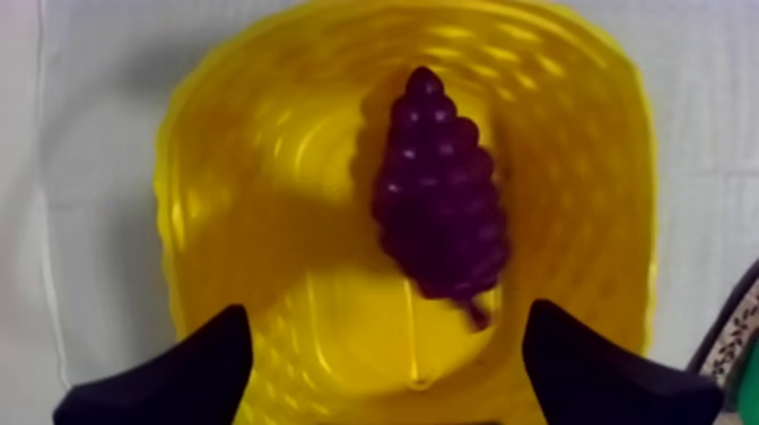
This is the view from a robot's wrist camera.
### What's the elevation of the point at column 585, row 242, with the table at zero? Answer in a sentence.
Relative to the table, the height of the point at column 585, row 242 is 7.1 cm.

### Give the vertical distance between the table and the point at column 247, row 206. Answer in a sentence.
Relative to the table, the height of the point at column 247, row 206 is 4.7 cm.

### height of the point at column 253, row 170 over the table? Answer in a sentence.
Measured up from the table, the point at column 253, row 170 is at 4.2 cm.

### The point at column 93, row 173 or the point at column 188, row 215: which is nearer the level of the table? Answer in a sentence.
Of the point at column 93, row 173 and the point at column 188, row 215, the point at column 93, row 173 is lower.

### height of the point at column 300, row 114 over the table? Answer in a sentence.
Measured up from the table, the point at column 300, row 114 is at 2.1 cm.

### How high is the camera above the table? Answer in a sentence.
The camera is 26.2 cm above the table.

